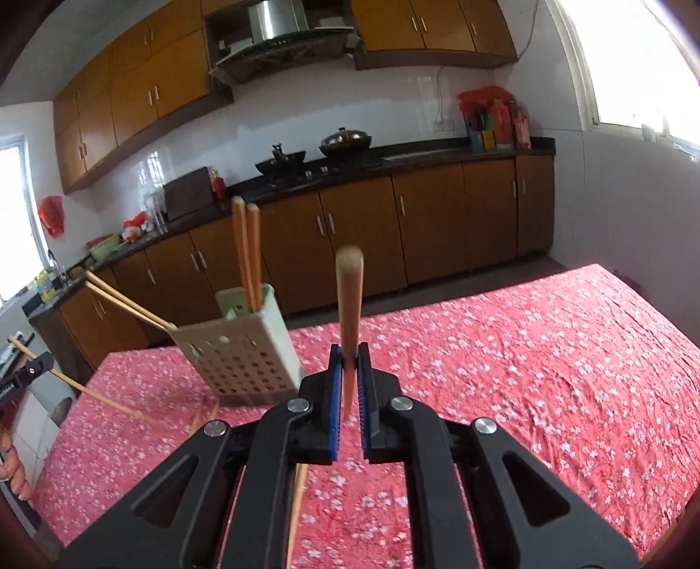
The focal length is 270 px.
Operator: camera to the surface at (222, 251) distance pls
Robot: Roughly 137 cm from the viewpoint.
Operator: At what distance from the camera does the surface at (465, 360) appear?
Robot: The depth is 32 cm.
Operator: the surface at (459, 348) or the surface at (386, 100) nearer to camera
Robot: Closer: the surface at (459, 348)
Operator: Where along the depth axis is the surface at (293, 194), counting from the camera?
Robot: I'd say 129 cm.
Operator: From this vantage point, how far off is the surface at (495, 134)?
Robot: Depth: 143 cm.
Operator: Camera-to-surface at (256, 131) range?
Robot: The depth is 159 cm.
Operator: distance the surface at (495, 134) and the surface at (459, 348)
Robot: Around 176 cm, point to point.
